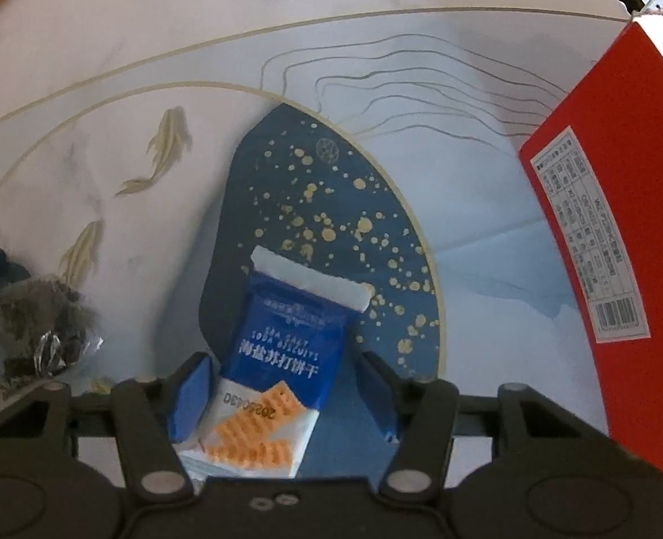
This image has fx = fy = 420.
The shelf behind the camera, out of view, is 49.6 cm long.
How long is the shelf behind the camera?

49.6 cm

Estimate the camera's range to the point at <576, 48>.

214mm

Would the point at <91, 476> be farther from the viewpoint than the blue cracker packet seen at <283, 374>?

nope

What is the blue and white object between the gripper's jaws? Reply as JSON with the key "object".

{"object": "packet of soda crackers"}

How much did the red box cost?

The photo can't tell us that.

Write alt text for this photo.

A robot gripper is positioned around a small snack packet on a decorated surface, with a red box off to the right.

